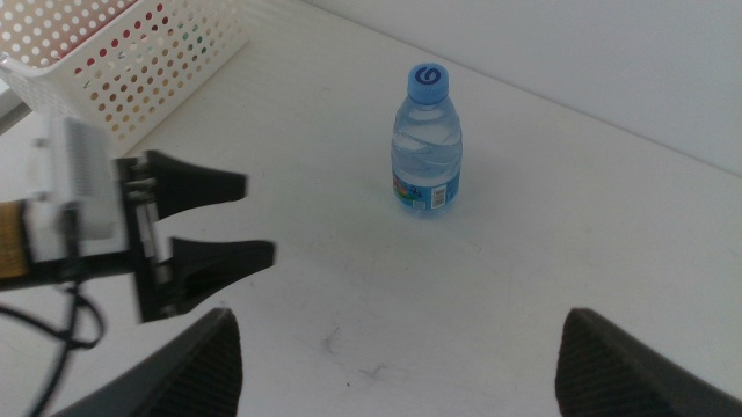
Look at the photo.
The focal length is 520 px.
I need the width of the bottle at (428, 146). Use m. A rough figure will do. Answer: approximately 0.06 metres
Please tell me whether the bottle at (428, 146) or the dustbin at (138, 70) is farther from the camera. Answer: the dustbin
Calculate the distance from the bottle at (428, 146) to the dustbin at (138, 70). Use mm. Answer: approximately 320 millimetres
